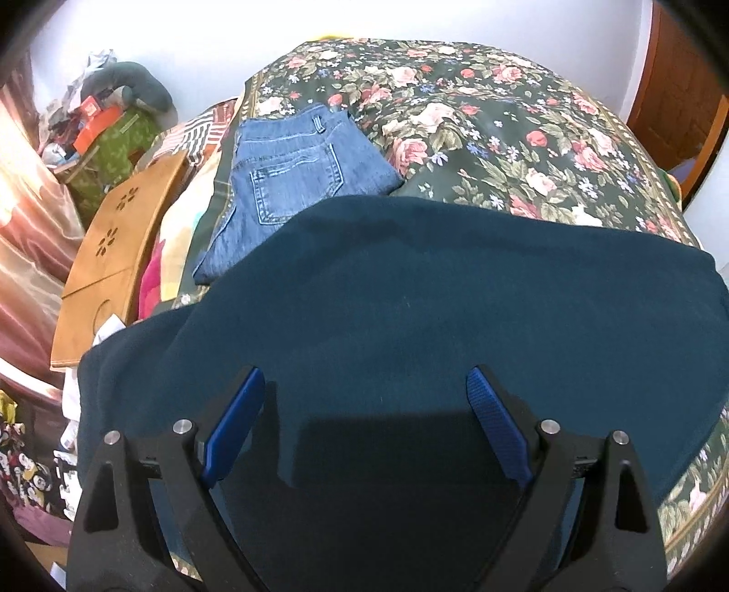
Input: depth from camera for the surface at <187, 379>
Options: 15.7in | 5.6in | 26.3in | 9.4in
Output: 5.6in
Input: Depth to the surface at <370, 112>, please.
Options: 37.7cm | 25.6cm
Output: 37.7cm
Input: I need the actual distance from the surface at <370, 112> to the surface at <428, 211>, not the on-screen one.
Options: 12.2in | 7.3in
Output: 12.2in
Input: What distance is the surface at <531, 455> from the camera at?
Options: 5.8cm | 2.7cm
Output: 5.8cm
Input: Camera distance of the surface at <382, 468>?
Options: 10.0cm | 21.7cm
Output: 10.0cm
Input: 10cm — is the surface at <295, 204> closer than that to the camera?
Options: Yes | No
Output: No
